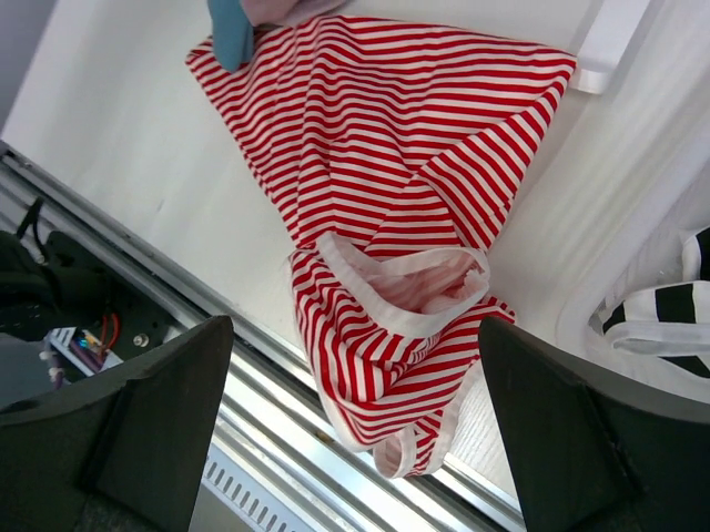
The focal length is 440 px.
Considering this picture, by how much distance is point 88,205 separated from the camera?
496 mm

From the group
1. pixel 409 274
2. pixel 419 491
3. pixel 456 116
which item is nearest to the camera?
pixel 409 274

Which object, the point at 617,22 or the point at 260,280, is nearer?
the point at 617,22

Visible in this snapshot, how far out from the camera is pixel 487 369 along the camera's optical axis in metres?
0.144

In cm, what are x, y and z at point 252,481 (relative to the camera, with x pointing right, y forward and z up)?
(-10.0, 40.3, -19.7)

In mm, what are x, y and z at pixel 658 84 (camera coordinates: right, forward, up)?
(217, 311, 135)

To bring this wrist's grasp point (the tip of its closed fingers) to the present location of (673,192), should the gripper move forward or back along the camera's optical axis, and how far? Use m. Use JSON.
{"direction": "forward", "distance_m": 0.069}

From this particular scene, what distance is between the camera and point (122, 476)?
0.082 m

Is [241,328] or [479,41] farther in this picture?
[241,328]

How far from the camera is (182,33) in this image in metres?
0.459

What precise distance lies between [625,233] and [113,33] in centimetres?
56.1

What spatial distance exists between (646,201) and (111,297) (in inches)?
18.86

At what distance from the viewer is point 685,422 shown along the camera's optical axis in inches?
2.38

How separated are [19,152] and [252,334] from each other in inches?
16.04

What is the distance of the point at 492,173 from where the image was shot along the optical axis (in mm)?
317

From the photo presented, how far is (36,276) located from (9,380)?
0.246 m

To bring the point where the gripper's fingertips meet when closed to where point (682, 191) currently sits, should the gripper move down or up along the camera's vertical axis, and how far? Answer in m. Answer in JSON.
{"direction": "up", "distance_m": 0.060}

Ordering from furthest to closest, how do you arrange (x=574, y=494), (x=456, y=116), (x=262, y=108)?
(x=262, y=108) > (x=456, y=116) > (x=574, y=494)

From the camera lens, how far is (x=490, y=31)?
35.2 centimetres

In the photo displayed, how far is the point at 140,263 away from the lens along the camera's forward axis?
0.471 meters

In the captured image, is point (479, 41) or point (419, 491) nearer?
point (479, 41)

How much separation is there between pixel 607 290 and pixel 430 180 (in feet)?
0.487

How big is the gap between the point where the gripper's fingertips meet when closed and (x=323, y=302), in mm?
129

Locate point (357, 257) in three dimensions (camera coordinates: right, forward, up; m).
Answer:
(-0.001, 0.320, 0.010)

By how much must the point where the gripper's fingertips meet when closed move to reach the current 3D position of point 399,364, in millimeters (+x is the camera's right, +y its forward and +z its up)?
(24, 89, -32)

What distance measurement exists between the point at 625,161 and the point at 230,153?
13.59 inches

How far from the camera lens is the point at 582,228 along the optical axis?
1.059 ft
